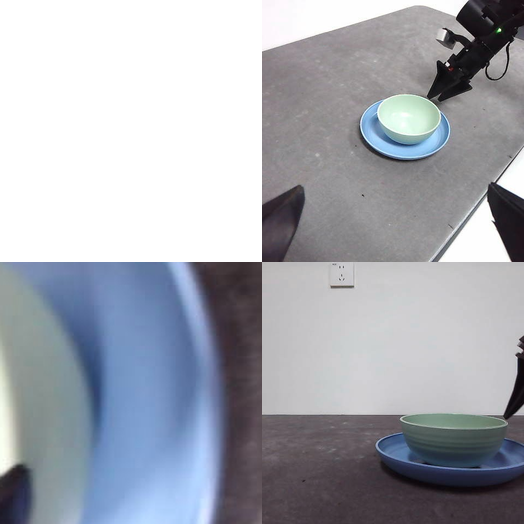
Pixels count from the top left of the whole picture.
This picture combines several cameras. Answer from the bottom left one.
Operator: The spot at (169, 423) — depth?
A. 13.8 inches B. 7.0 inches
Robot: B.
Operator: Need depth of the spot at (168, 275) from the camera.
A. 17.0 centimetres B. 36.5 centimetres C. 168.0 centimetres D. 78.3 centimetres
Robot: A.
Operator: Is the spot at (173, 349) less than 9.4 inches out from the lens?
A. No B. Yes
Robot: B.
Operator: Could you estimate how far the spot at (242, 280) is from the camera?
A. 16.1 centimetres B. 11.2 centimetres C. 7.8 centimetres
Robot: A.
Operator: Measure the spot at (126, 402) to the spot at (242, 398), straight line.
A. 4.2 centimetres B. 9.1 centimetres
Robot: A.
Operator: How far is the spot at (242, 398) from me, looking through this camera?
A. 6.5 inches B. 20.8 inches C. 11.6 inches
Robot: A.
